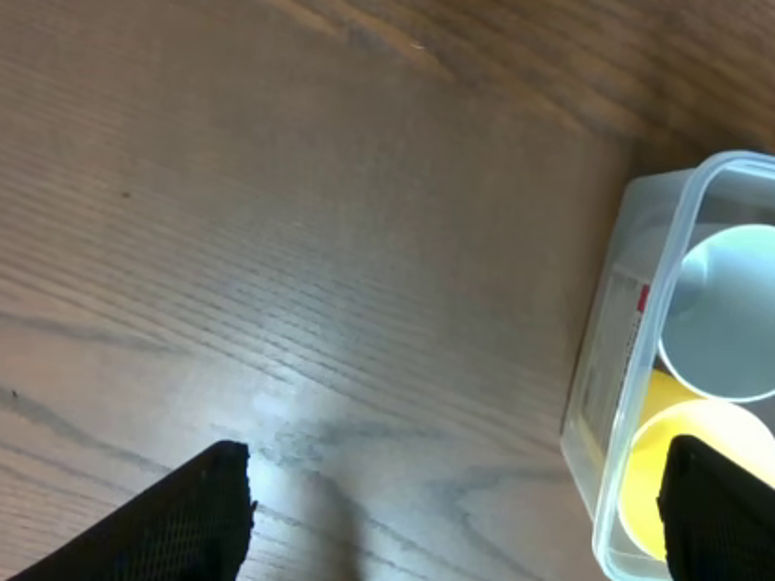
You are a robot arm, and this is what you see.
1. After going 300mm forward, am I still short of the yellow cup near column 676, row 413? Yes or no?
no
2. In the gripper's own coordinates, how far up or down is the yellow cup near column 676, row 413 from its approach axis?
120mm down
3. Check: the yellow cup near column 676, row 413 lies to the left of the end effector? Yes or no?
no
